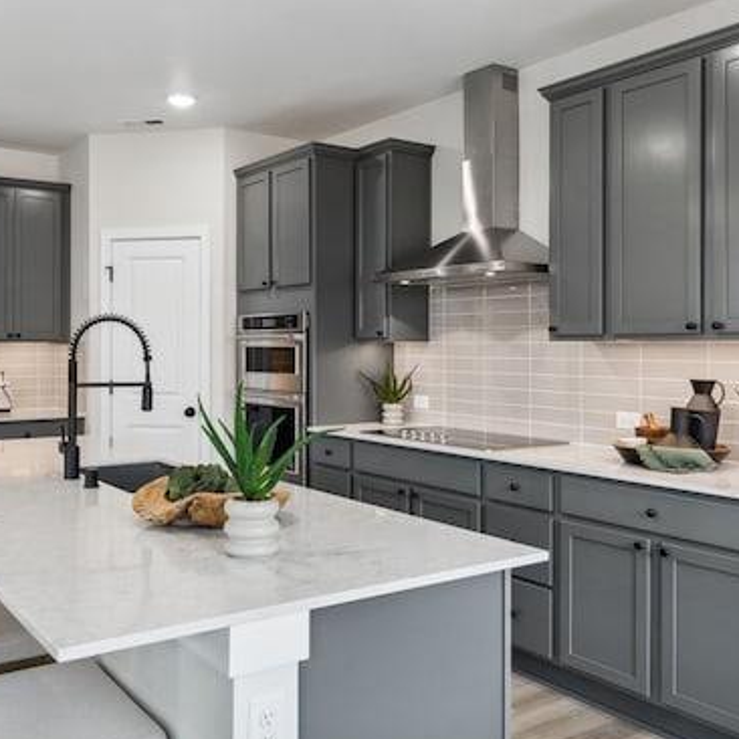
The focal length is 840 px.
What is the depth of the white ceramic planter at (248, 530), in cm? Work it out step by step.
Opposite edges: (251, 500), (251, 558)
Physical span ≈ 12.4 cm
Span in pixels = 558 - 500 = 58 px
Distance = focal length * physical span / span in pixels = 840 * 12.4 / 58 = 179.6 cm
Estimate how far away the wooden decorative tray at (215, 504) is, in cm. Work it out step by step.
Opposite edges: (132, 497), (287, 503)
Physical span ≈ 38.7 cm
Span in pixels = sqrt((287 - 132)^2 + (503 - 497)^2) = 155 px
Distance = focal length * physical span / span in pixels = 840 * 38.7 / 155 = 209.7 cm
